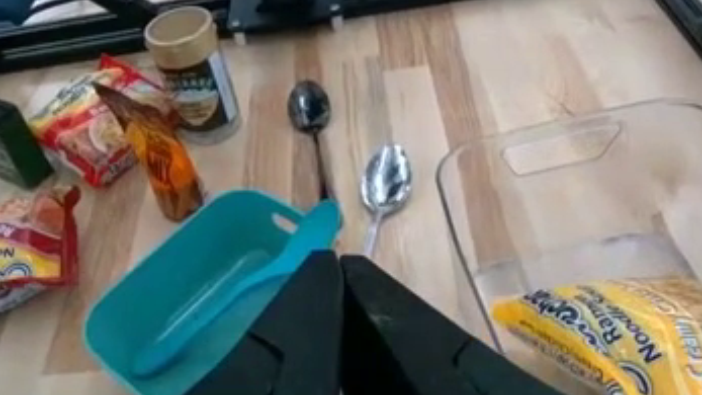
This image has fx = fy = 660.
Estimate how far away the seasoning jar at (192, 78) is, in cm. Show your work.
Physical size ≈ 12.4 cm
Edge pixels: (172, 9), (212, 143)
Size in pixels = sqrt((212 - 172)^2 + (143 - 9)^2) = 140 px
Depth = focal length * physical size / size in pixels = 660 * 12.4 / 140 = 58.5 cm
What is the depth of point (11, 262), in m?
0.482
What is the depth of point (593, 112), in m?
0.541
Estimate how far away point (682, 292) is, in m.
0.347
